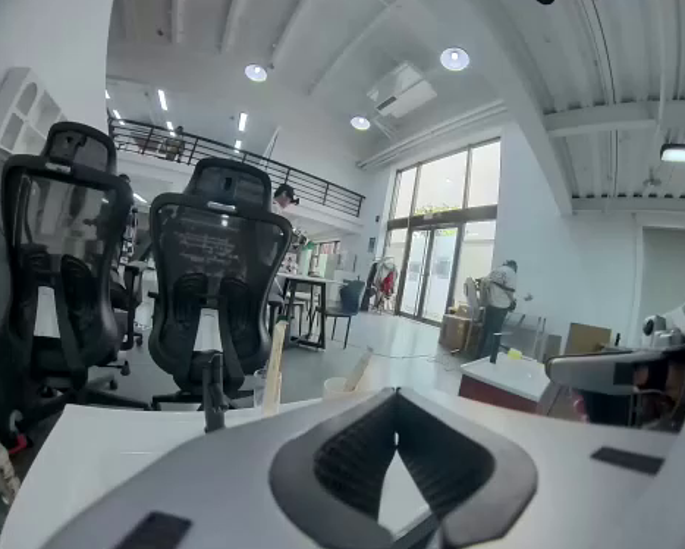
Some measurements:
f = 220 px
range to the surface at 408,319	17.0 feet
the surface at 352,102 depth value	16.6 feet
camera range to the surface at 503,223	10.4 feet
line length the surface at 481,222 to the surface at 503,223	2.3 feet
range to the surface at 481,222	12.6 feet
camera depth of the surface at 478,148	13.2 feet
the surface at 533,254 camera distance	8.8 feet
the surface at 351,344 distance to camera	9.1 feet
